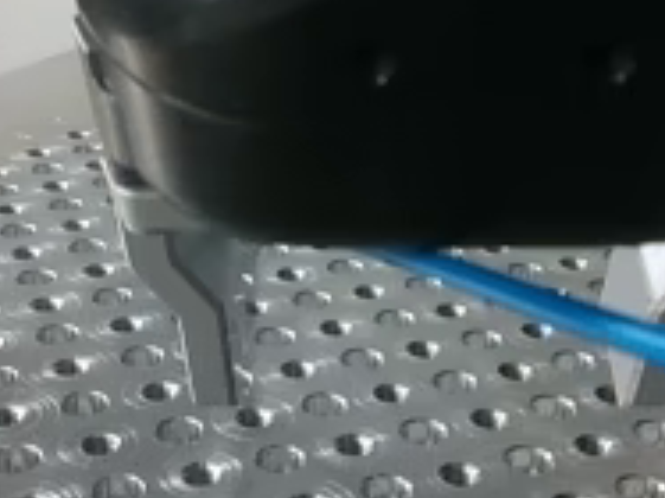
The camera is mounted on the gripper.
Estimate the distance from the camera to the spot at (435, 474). 0.186 meters.
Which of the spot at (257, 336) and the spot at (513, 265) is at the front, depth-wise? The spot at (257, 336).
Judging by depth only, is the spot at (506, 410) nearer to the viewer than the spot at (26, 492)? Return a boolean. False
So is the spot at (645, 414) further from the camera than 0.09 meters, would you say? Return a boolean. True
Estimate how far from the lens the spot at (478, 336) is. 0.235 meters.
